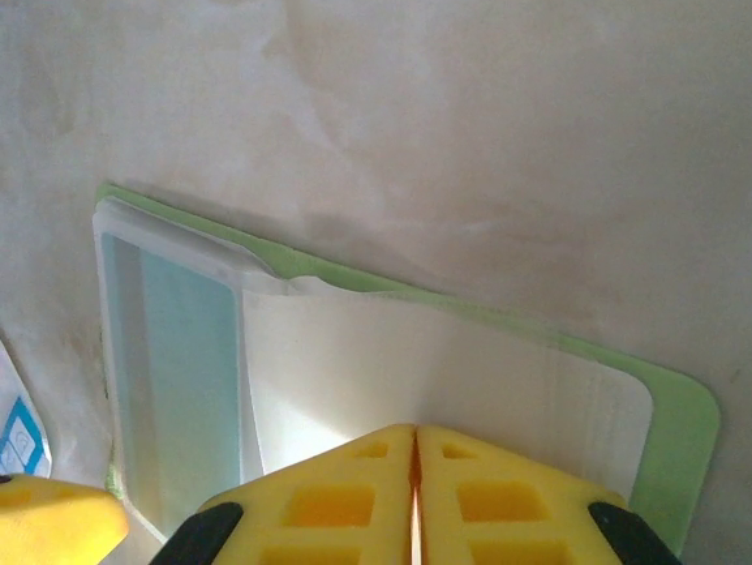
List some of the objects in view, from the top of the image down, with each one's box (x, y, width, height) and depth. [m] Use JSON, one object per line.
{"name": "green cutting board", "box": [96, 184, 625, 371], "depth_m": 0.069}
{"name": "clear plastic container", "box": [94, 198, 188, 342], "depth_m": 0.134}
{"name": "white blue packet", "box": [0, 342, 52, 136], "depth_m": 0.220}

